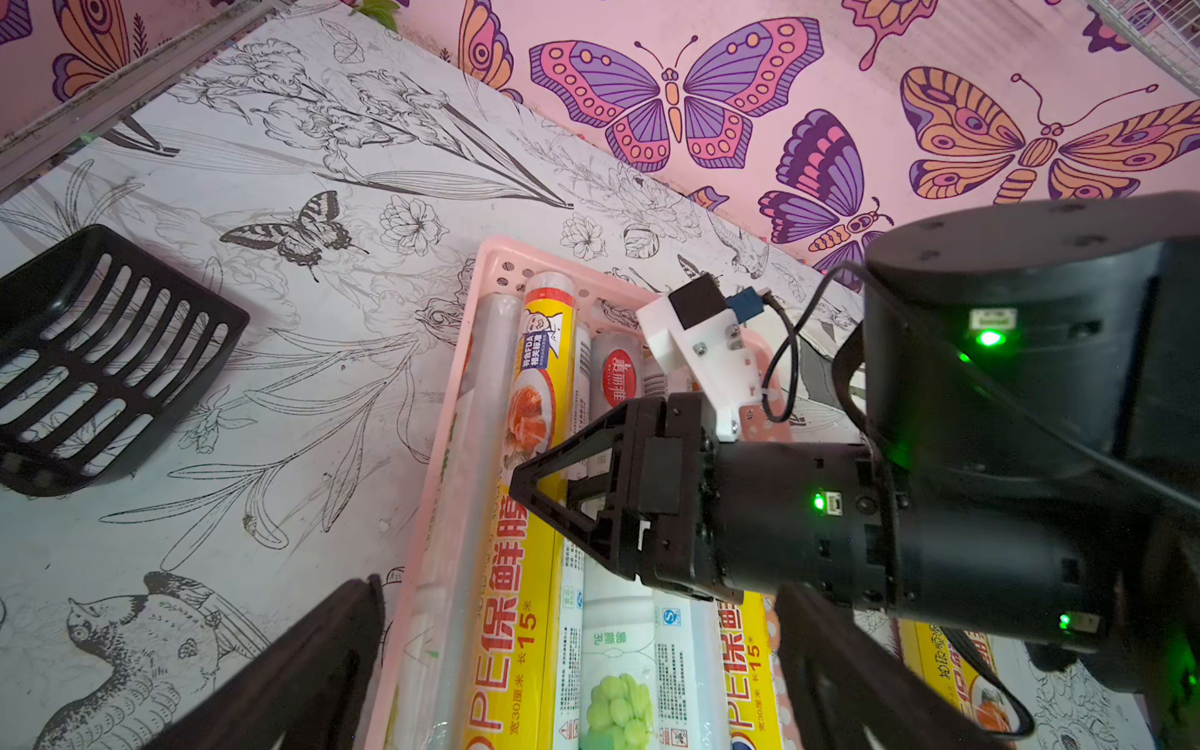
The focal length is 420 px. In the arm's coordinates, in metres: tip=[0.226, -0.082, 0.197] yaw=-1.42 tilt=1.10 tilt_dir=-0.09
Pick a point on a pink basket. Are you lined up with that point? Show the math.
Pink basket: at (510, 261)
Spot straight below the gripper: (456, 635)
Gap right in the picture ≈ -0.003 m
Gap up in the picture ≈ 0.210 m
Picture right, in the arm's axes = (cos(yaw), sin(yaw)) = (cos(-1.42), sin(-1.42)) = (0.150, -0.989)
Picture up, in the arm's axes = (-sin(yaw), cos(yaw)) = (0.989, 0.150)
Move = gap right * picture right + gap up * picture up = -0.003 * (0.150, -0.989) + 0.210 * (0.989, 0.150) = (0.207, 0.034) m
Goal = tip + move = (0.226, -0.082) + (0.207, 0.034) = (0.433, -0.048) m
Distance to move = sqrt(0.207^2 + 0.034^2) = 0.210 m
Lined up (within 0.02 m)? 0.210 >= 0.02, so no
